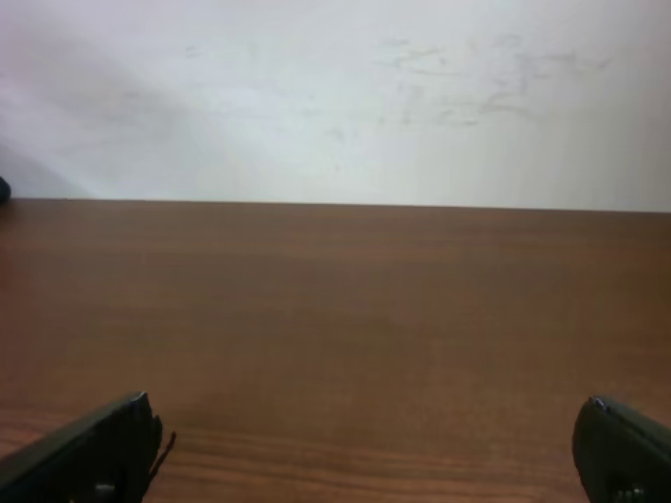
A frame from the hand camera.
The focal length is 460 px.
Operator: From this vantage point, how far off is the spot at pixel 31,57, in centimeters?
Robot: It's roughly 59.3 cm from the lens.
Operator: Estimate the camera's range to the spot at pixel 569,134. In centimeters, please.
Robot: Depth: 54.0 cm.
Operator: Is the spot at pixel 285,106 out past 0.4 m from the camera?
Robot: yes
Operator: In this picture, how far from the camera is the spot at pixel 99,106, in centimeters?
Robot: Its depth is about 61.3 cm.
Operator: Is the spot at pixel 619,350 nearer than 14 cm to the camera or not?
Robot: no
